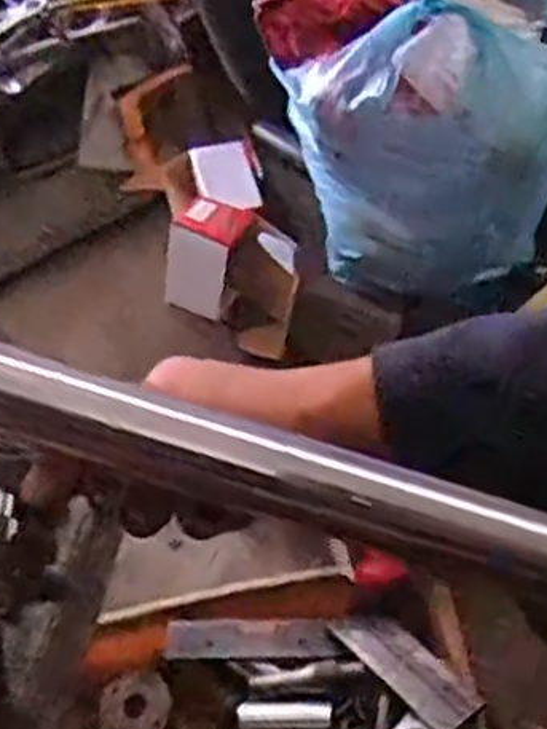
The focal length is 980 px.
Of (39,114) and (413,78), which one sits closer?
(413,78)

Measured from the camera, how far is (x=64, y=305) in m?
1.056

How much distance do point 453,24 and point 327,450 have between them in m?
0.413

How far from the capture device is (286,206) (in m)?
1.028

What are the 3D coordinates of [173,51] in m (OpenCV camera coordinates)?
(-0.106, -0.339, 1.074)

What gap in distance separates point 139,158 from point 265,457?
782mm

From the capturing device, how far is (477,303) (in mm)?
854

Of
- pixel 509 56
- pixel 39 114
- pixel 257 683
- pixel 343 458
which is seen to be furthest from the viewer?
pixel 39 114

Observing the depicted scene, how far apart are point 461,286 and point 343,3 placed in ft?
0.865

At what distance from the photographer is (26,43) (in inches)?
41.48

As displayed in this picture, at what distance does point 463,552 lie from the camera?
0.279 metres

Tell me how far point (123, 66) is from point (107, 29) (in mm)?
39

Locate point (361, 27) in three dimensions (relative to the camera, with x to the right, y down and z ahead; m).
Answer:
(0.063, -0.240, 0.690)

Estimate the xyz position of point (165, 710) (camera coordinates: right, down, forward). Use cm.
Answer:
(-7.6, 25.2, 74.2)

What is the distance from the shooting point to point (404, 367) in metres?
0.389

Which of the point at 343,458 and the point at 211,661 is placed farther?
the point at 211,661

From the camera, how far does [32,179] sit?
1.031 metres

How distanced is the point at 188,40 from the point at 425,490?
889 millimetres

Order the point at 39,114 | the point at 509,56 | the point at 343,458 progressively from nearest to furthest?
the point at 343,458 → the point at 509,56 → the point at 39,114

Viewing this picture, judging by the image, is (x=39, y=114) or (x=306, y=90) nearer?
(x=306, y=90)

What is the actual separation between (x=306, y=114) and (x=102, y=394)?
0.451m

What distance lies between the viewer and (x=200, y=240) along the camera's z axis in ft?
2.787

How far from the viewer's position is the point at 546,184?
0.724 m
